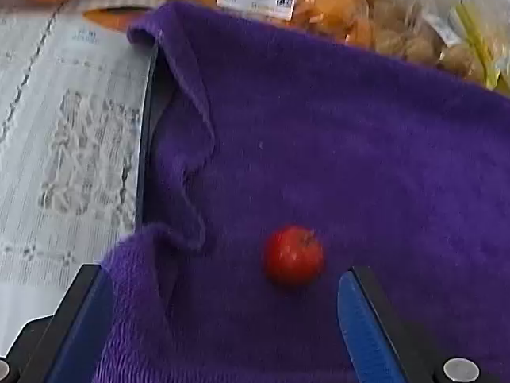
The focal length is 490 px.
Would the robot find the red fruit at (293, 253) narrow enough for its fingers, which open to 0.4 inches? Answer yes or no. No
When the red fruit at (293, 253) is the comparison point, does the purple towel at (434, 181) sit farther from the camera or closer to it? Farther
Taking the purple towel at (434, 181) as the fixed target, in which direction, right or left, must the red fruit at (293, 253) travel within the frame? Right
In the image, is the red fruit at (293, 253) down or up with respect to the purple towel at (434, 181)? Down
